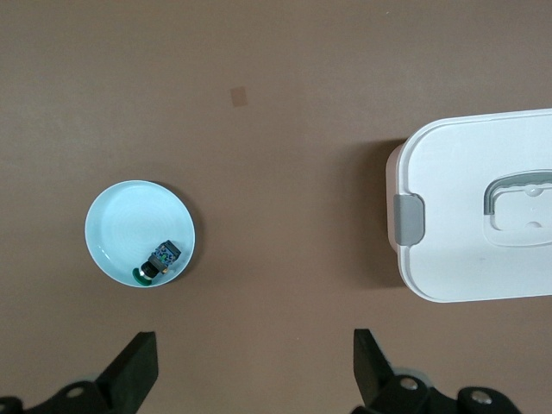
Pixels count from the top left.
Question: For a 9 cm opening, is the light blue plate narrow enough? Reply YES or NO.
Answer: NO

Question: Estimate how far from the lens the light blue plate is. Roughly is fine. Reply in plain English.
Answer: Somewhere near 57 cm.

